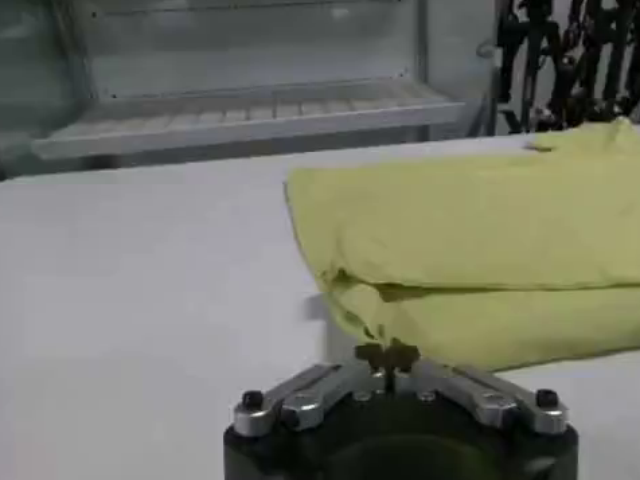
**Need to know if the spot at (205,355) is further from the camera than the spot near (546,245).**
No.

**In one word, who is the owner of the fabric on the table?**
Unknown

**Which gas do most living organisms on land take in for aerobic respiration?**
Oxygen

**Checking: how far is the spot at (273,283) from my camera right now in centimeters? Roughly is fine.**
~29 centimetres.

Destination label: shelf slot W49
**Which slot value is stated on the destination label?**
W49

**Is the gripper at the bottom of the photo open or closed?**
It appears closed

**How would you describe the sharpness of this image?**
The image is somewhat soft and lacks fine detail.

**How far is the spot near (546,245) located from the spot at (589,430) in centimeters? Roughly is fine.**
~15 centimetres.

